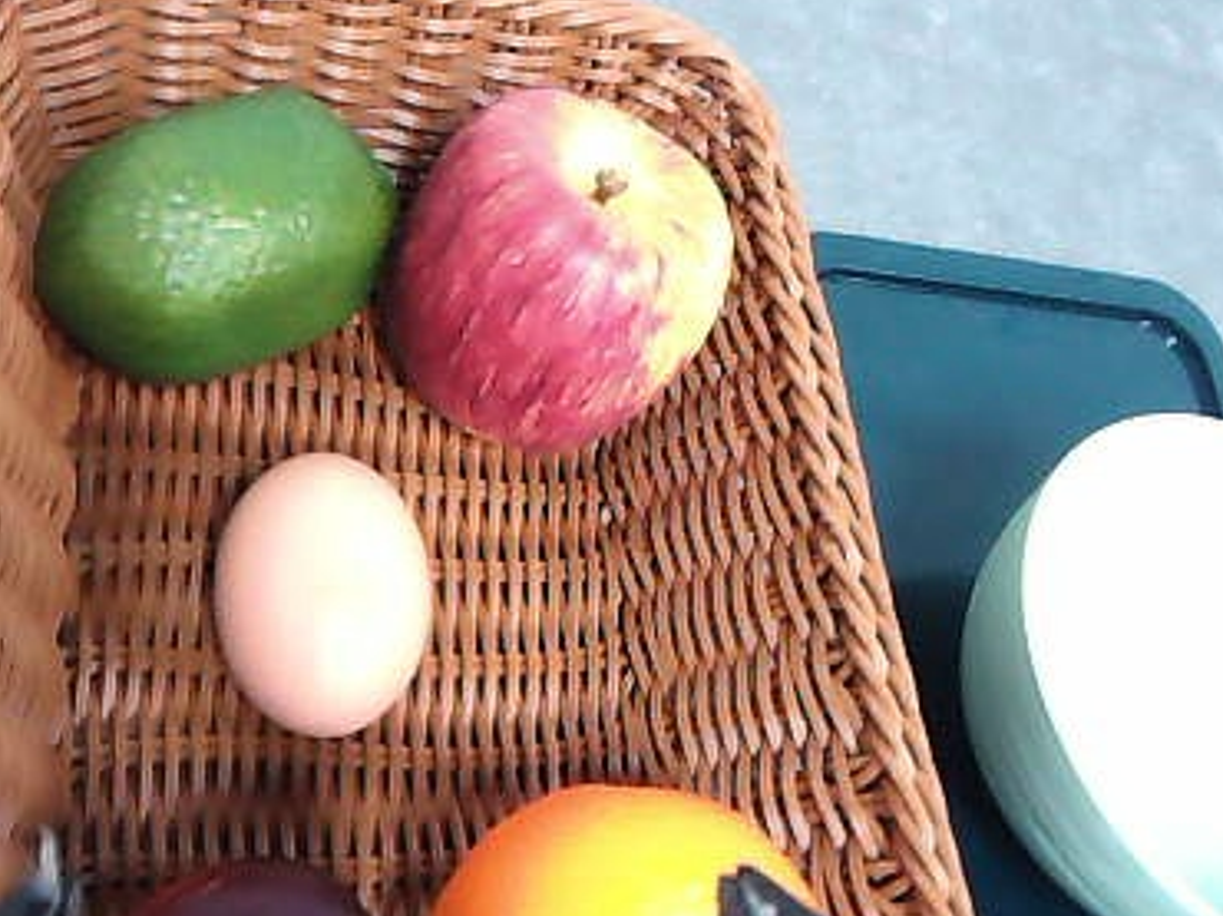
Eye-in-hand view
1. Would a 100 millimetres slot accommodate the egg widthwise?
yep
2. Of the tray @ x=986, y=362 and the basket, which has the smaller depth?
the basket
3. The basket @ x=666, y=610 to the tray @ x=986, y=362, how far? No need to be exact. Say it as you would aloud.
one hundred sixty-three millimetres
